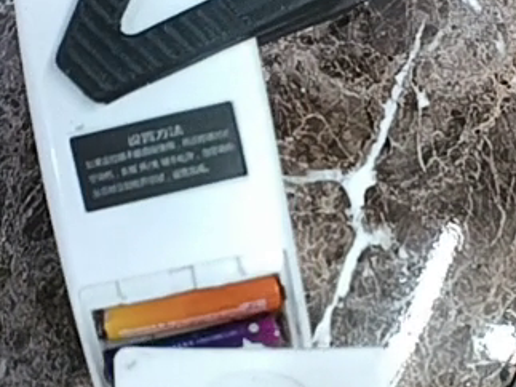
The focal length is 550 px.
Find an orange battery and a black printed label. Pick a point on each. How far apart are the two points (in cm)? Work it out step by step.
Orange battery: at (200, 309), depth ~ 12.1 cm
Black printed label: at (157, 157), depth ~ 11.7 cm
Offset in the image plane ~ 3.5 cm
Depth offset = 12.1 - 11.7 = 0.4 cm
Distance = sqrt(offset in the image plane**2 + depth offset**2) = sqrt(3.5**2 + 0.4**2) = 3.5 cm
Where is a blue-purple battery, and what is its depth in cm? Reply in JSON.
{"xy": [258, 333], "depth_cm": 12.4}
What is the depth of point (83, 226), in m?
0.117
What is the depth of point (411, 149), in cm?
25.5
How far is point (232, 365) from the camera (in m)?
0.092
